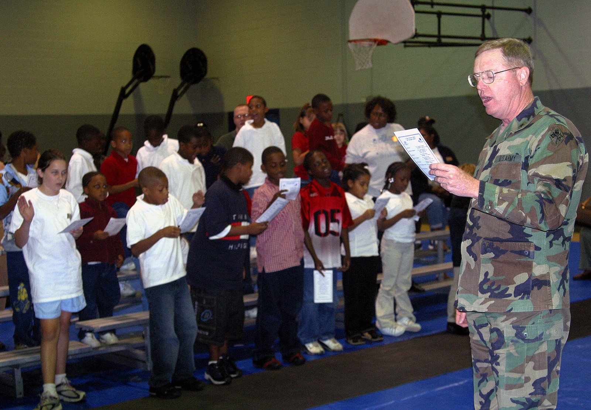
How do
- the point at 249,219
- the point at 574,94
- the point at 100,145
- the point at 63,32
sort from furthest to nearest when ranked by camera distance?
1. the point at 63,32
2. the point at 574,94
3. the point at 100,145
4. the point at 249,219

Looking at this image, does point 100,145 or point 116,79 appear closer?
point 100,145

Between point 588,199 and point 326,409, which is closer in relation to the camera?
point 326,409

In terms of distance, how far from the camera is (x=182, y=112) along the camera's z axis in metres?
15.4

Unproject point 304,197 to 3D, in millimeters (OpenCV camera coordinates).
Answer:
(79, -63, 5059)

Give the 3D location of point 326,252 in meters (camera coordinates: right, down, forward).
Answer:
(0.26, 0.39, 5.04)

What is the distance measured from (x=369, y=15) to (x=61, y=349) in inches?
247

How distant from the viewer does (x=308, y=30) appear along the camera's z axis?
13.3 m

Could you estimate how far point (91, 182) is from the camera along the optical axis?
186 inches

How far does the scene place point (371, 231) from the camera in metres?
5.30

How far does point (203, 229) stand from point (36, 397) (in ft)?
5.32

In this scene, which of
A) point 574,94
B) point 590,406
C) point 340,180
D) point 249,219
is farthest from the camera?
point 574,94

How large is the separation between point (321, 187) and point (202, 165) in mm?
1610

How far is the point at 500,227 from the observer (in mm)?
2166

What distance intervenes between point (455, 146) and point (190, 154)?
6.81 m

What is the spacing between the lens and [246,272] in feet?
18.6

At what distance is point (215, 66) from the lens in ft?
51.1

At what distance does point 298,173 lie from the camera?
6.40m

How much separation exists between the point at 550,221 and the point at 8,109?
12.4m

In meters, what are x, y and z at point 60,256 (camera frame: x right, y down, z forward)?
(-1.51, 0.33, 3.87)

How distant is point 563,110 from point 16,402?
28.8ft

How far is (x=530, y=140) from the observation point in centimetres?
213

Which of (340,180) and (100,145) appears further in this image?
(340,180)
